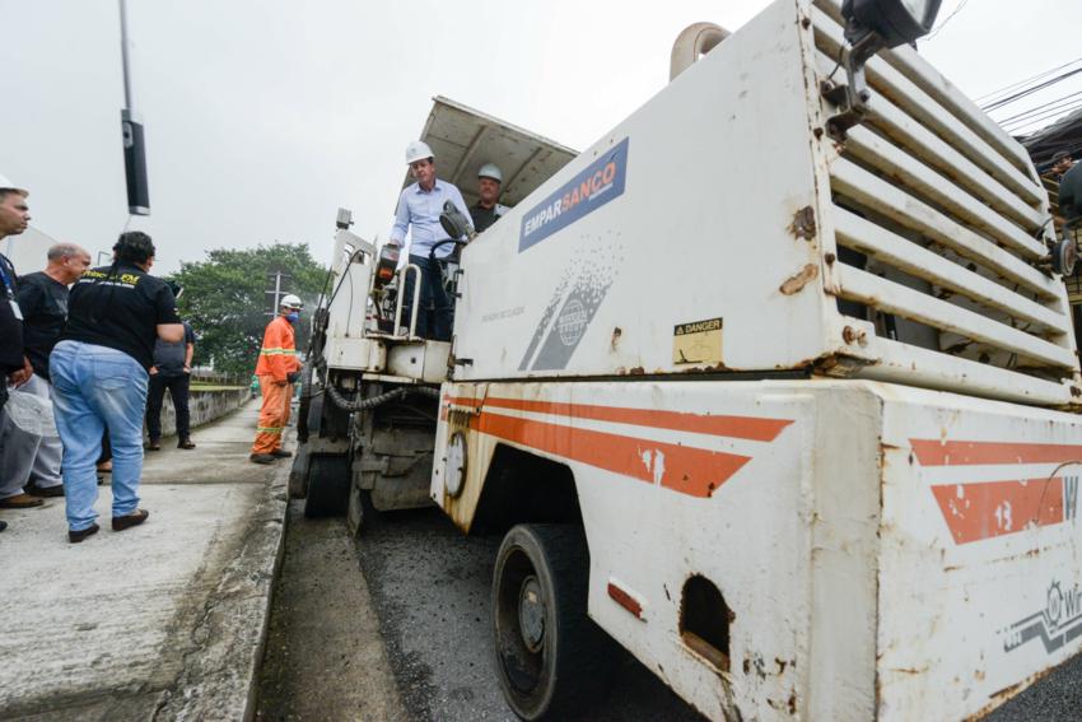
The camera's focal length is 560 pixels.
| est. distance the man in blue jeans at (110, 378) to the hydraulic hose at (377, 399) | 4.8 feet |
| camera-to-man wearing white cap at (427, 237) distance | 13.6 feet |
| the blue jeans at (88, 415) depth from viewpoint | 10.6 feet |
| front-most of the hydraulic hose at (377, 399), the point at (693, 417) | the point at (693, 417) |
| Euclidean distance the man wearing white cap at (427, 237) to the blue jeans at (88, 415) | 7.7 feet |
